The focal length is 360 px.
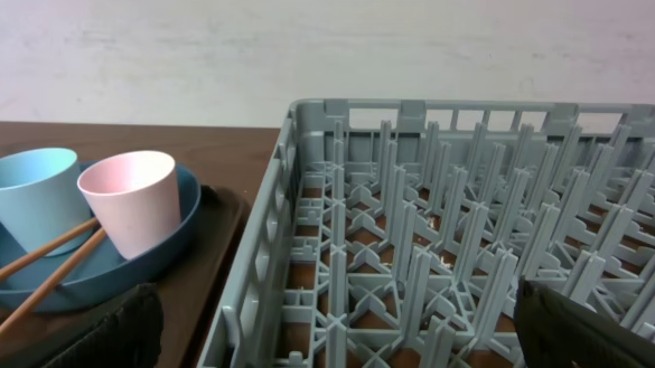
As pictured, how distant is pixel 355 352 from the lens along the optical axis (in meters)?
0.253

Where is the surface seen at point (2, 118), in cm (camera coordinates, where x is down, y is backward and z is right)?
(-11.7, -63.8, -57.2)

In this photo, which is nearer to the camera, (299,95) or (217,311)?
(217,311)

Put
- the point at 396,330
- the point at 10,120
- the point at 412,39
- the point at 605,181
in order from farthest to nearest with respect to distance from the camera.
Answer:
the point at 10,120, the point at 412,39, the point at 605,181, the point at 396,330

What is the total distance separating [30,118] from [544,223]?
0.789 meters

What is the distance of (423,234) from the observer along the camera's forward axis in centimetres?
36.8

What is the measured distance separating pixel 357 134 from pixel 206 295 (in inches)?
9.79

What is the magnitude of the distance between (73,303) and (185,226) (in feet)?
0.314

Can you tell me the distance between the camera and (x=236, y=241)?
364 millimetres

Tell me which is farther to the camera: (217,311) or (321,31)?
(321,31)

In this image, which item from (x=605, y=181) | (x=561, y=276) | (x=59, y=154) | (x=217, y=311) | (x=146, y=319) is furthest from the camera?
(x=605, y=181)

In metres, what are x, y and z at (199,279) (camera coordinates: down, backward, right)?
(0.083, -0.319, -0.112)

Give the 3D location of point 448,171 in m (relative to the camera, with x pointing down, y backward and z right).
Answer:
(-0.015, -0.443, 0.148)

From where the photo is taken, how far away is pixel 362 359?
24.9cm

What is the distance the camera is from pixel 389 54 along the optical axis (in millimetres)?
541

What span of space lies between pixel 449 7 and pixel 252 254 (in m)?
0.462

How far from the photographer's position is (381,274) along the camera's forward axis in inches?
12.15

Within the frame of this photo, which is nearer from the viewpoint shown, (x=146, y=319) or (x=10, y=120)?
(x=146, y=319)

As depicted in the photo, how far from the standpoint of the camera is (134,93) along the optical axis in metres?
0.599

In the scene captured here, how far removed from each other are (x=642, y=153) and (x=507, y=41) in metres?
0.226

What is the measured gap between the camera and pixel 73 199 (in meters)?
0.326

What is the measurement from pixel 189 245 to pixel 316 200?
139 millimetres

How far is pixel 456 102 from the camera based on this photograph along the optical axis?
1.420 ft
